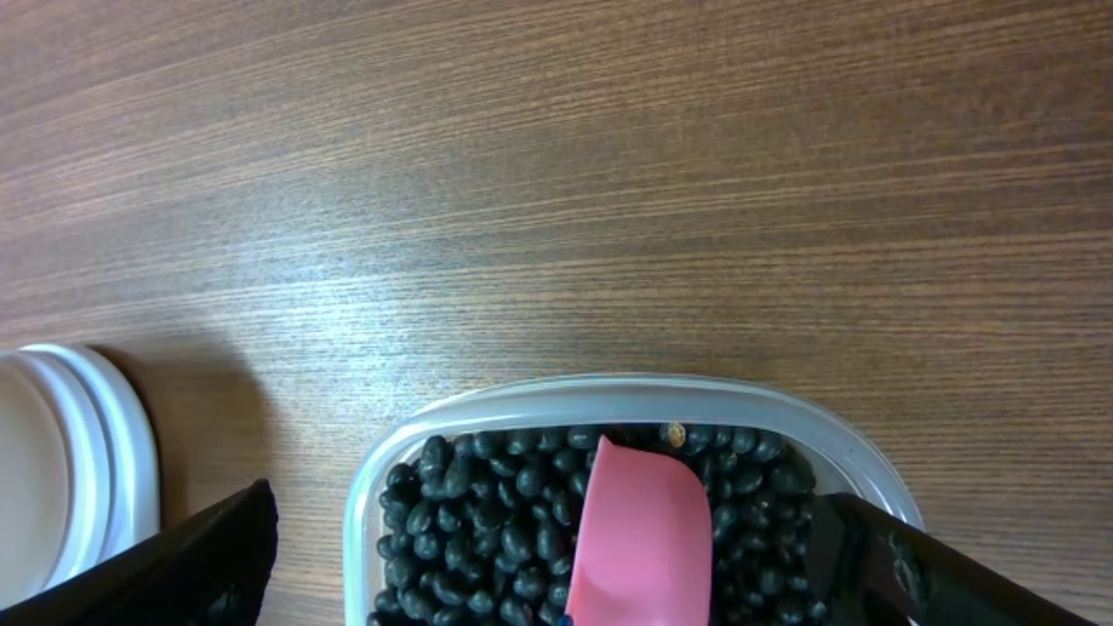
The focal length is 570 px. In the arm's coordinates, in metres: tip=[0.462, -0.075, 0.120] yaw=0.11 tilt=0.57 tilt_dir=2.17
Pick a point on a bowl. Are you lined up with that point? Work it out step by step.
Bowl: pixel (597, 399)
Spot straight below the gripper: (621, 452)
Offset right in the image ≈ -0.006 m
Offset up in the image ≈ 0.016 m
Image right, in the arm's axes = (cos(yaw), sin(yaw)) = (cos(0.11), sin(0.11)) = (0.994, 0.110)
Image up, in the arm's axes = (-sin(yaw), cos(yaw)) = (-0.110, 0.994)
Move = offset right × image right + offset up × image up = -0.006 × (0.994, 0.110) + 0.016 × (-0.110, 0.994) = (-0.008, 0.015) m
New position = tip + move = (0.462, -0.075) + (-0.008, 0.015) = (0.454, -0.060) m
Distance to move = √((-0.008)² + 0.015²) = 0.017 m
Lined up (within 0.02 m)? 0.017 < 0.02, so yes
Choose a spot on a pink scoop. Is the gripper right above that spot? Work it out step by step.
Pink scoop: pixel (644, 545)
Spot straight below the gripper: (621, 452)
Offset right in the image ≈ 0.008 m
Offset up in the image ≈ -0.020 m
Image right, in the arm's axes = (cos(yaw), sin(yaw)) = (cos(0.11), sin(0.11)) = (0.994, 0.110)
Image up, in the arm's axes = (-sin(yaw), cos(yaw)) = (-0.110, 0.994)
Move = offset right × image right + offset up × image up = 0.008 × (0.994, 0.110) + (-0.020) × (-0.110, 0.994) = (0.010, -0.019) m
New position = tip + move = (0.462, -0.075) + (0.010, -0.019) = (0.472, -0.094) m
Distance to move = √(0.010² + (-0.019)²) = 0.021 m
Lined up (within 0.02 m)? 0.021 ≥ 0.02, so no
